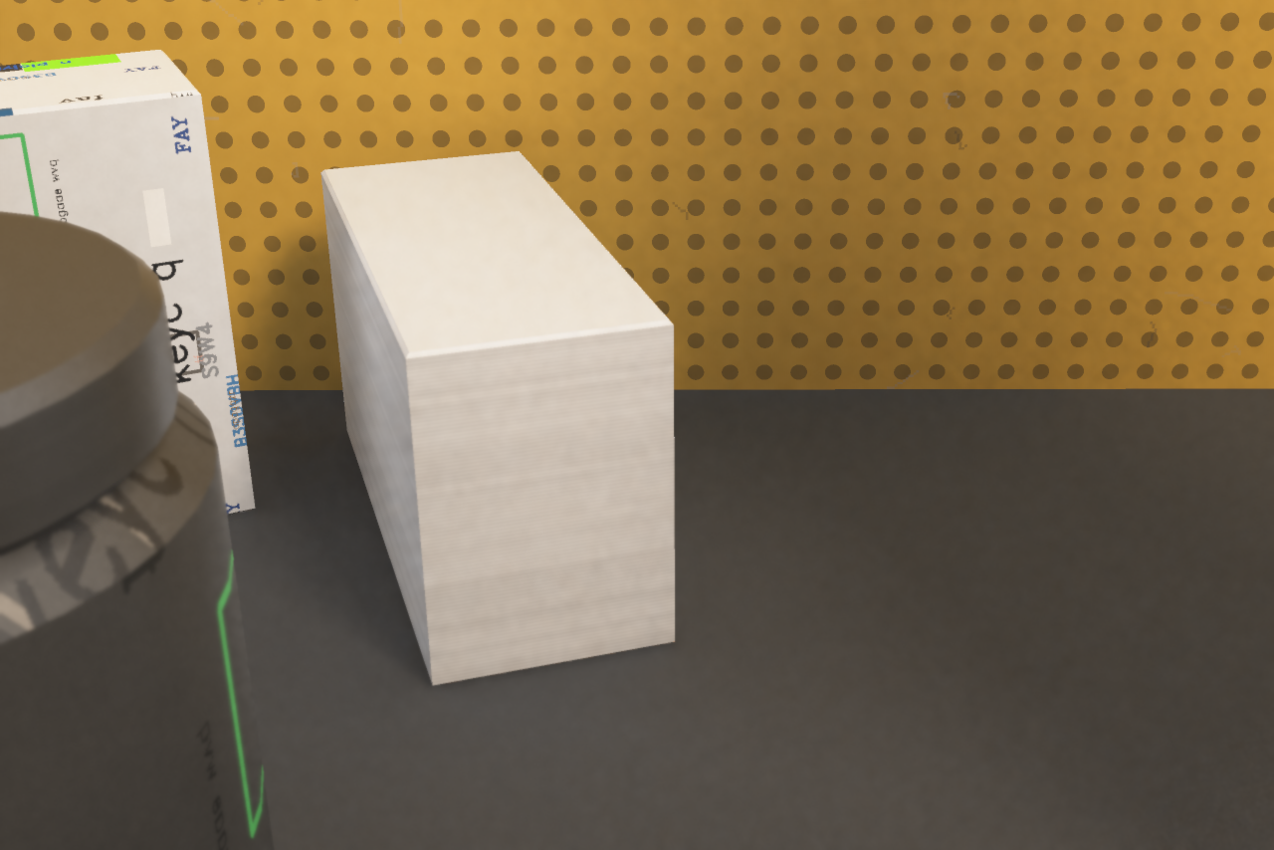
In camera coordinates, the spot at pixel 774,435 has a depth of 363 millimetres.
The nearer to the camera, of the block at pixel 504,414 and the spot at pixel 1217,123, is the block at pixel 504,414.
The straight-line distance between the block at pixel 504,414 and the spot at pixel 774,435 is 118 millimetres.
From the lens, the spot at pixel 1243,756 is about 255 millimetres away.
Between the spot at pixel 193,227 and the spot at pixel 442,531, the nearer to the camera turns out to be the spot at pixel 442,531.
